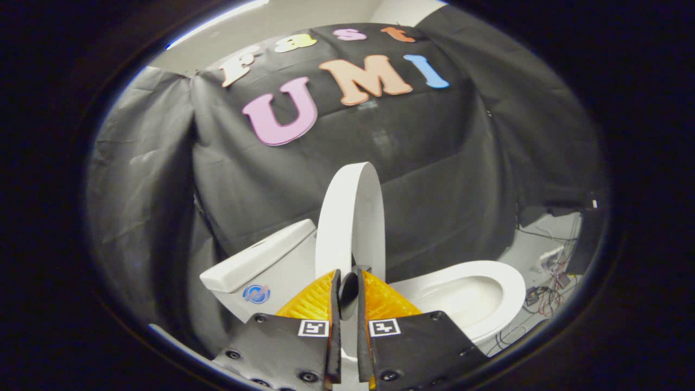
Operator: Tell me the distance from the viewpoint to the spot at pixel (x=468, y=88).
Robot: approximately 63 cm
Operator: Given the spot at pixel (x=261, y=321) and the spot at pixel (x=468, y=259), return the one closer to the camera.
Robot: the spot at pixel (x=261, y=321)
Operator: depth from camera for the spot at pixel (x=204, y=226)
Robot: approximately 57 cm
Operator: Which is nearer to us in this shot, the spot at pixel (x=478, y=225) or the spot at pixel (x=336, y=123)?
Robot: the spot at pixel (x=336, y=123)
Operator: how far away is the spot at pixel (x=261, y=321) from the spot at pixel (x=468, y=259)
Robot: approximately 100 cm
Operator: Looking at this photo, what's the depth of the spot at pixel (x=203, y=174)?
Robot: approximately 58 cm
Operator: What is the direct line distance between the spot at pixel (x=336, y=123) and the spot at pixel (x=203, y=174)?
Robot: approximately 63 cm
